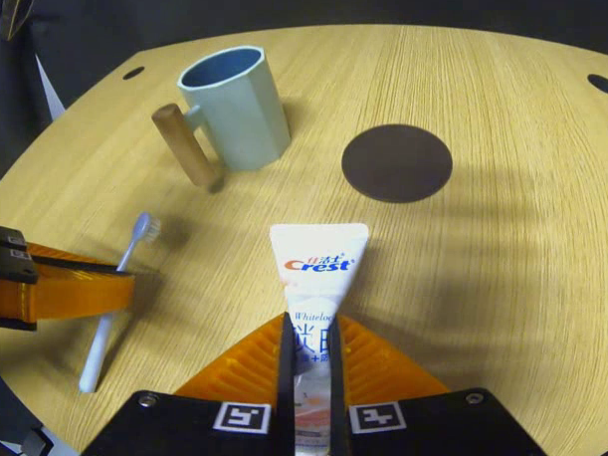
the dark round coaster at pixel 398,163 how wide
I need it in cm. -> 9.6 centimetres
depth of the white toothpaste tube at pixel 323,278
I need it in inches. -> 5.6 inches
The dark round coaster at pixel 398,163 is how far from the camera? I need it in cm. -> 26.5 centimetres
